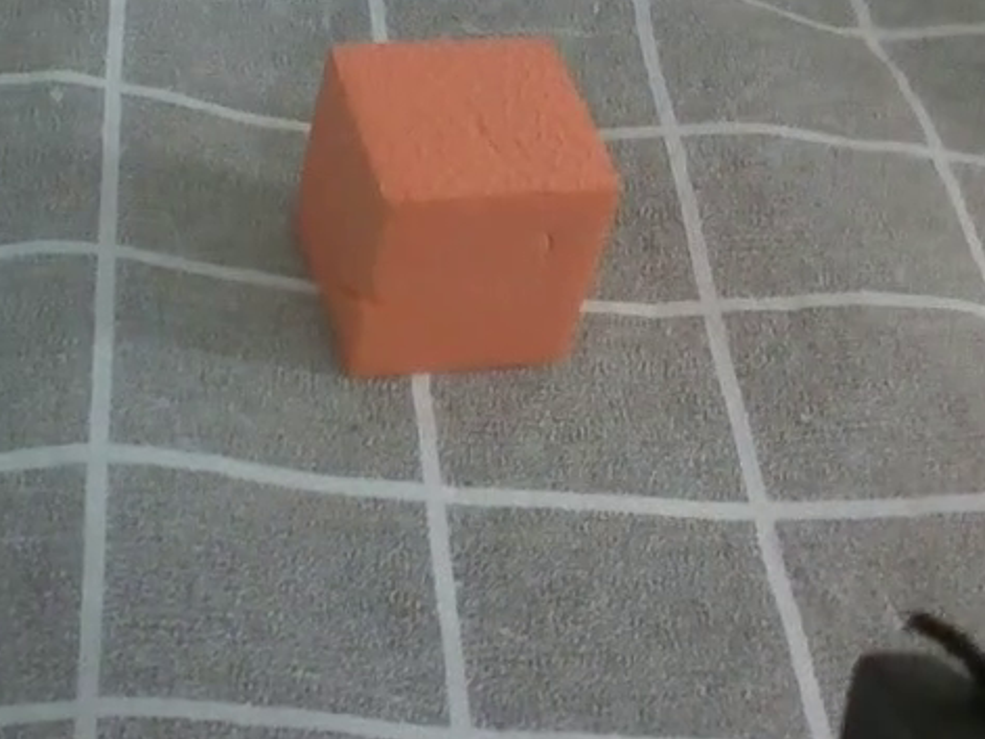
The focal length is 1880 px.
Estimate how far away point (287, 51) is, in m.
0.34
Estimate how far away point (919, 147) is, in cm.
33.9
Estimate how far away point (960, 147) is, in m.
0.34
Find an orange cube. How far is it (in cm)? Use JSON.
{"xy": [459, 204], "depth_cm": 25.7}
